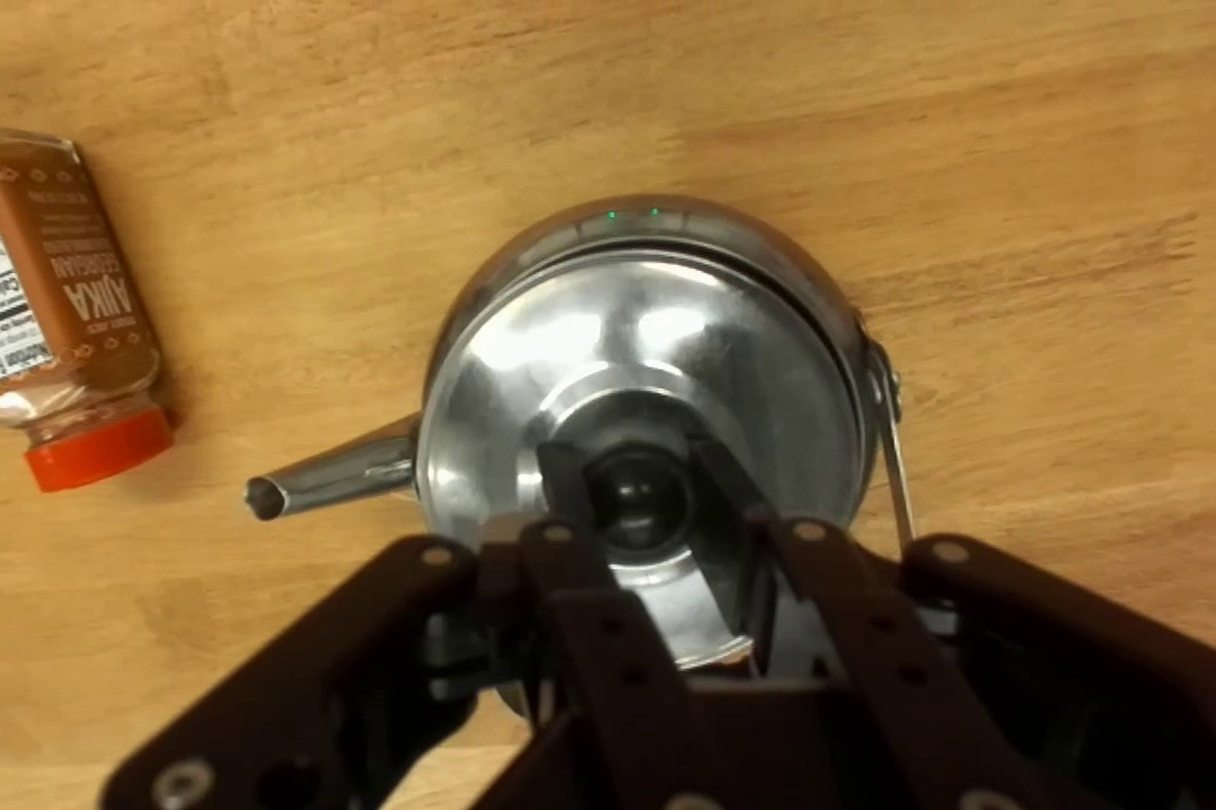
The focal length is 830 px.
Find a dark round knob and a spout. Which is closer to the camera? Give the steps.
Dark round knob: pixel (639, 496), depth ≈ 16.4 cm
Spout: pixel (335, 469), depth ≈ 21.8 cm
Compare the depths: 16.4 < 21.8
Closer: dark round knob
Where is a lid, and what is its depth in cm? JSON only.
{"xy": [783, 395], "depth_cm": 17.6}
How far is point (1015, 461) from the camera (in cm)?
24.5
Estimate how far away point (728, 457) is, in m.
0.161
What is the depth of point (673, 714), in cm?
8.1
